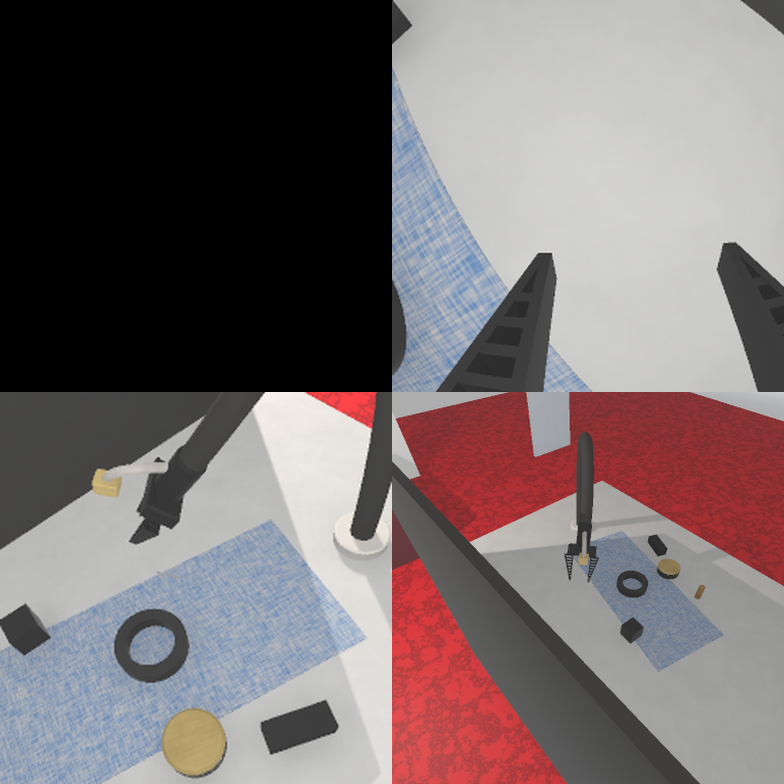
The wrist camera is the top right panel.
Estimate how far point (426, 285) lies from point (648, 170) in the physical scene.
around 0.148 m
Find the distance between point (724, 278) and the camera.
around 0.096 m
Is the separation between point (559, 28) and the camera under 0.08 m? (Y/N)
N
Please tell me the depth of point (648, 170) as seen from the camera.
around 0.168 m
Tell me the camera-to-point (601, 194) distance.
around 0.167 m
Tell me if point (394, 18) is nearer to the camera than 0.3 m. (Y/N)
Y
